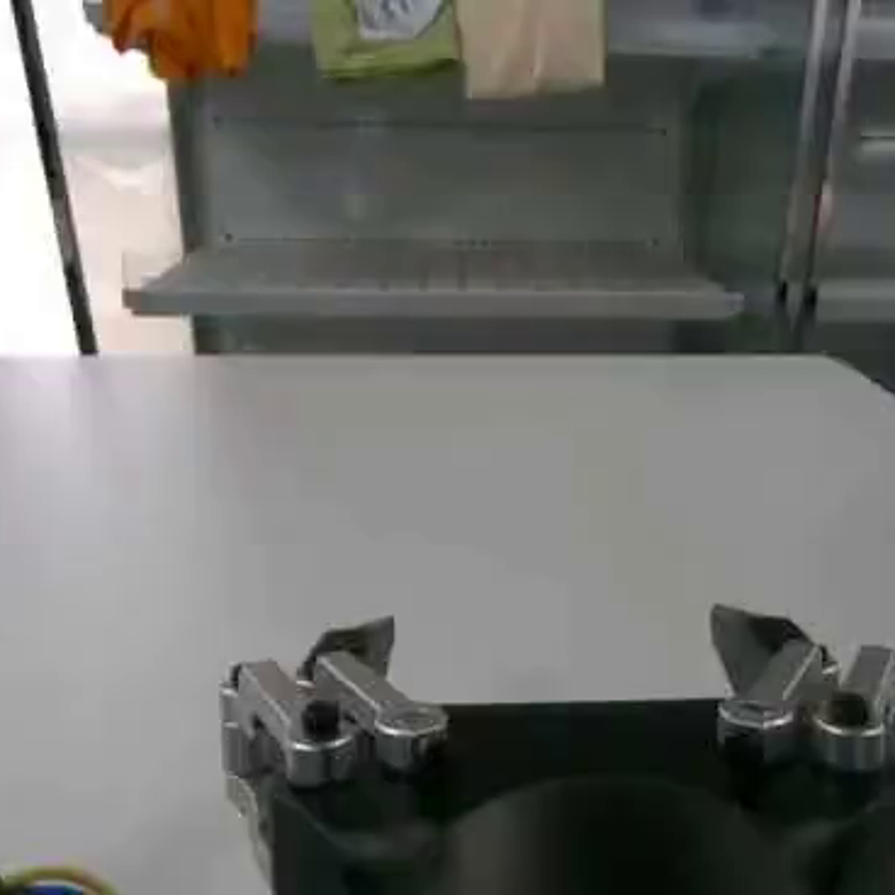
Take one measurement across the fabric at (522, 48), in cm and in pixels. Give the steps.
Real size ≈ 18.7 cm
Edge pixels: (463, 48), (604, 48)
Apparent size = 604 - 463 = 141 px
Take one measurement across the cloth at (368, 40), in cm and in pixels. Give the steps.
Real size ≈ 18.5 cm
Edge pixels: (314, 40), (458, 40)
Apparent size = 458 - 314 = 144 px
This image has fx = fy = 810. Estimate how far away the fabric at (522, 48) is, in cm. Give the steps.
Depth = focal length * real size / apparent size = 810 * 18.7 / 141 = 107.4 cm
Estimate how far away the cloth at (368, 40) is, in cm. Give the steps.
Depth = focal length * real size / apparent size = 810 * 18.5 / 144 = 104.1 cm
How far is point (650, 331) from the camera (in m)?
1.564
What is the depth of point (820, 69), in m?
0.999
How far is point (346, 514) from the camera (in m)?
0.407
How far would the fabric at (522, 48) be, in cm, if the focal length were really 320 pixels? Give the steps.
Depth = focal length * real size / apparent size = 320 * 18.7 / 141 = 42.4 cm
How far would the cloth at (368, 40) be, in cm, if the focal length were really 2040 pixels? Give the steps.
Depth = focal length * real size / apparent size = 2040 * 18.5 / 144 = 262.1 cm
